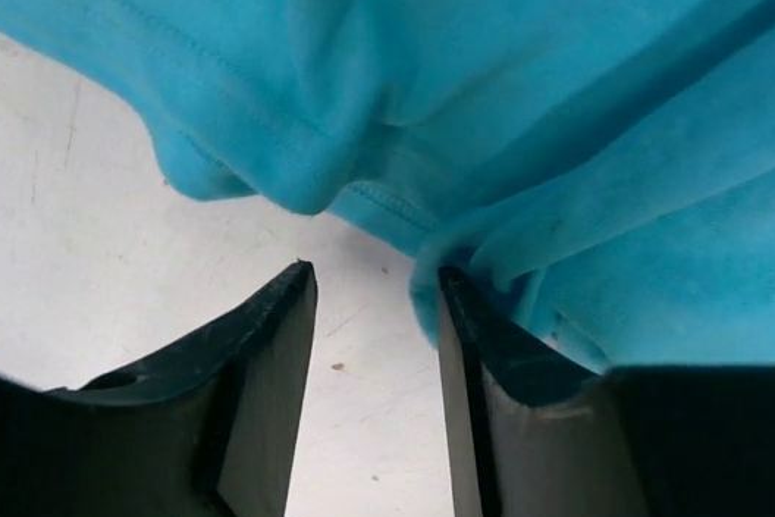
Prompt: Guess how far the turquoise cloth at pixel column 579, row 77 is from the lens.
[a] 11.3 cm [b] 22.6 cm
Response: [a] 11.3 cm

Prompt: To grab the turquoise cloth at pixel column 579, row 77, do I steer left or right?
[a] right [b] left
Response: [a] right

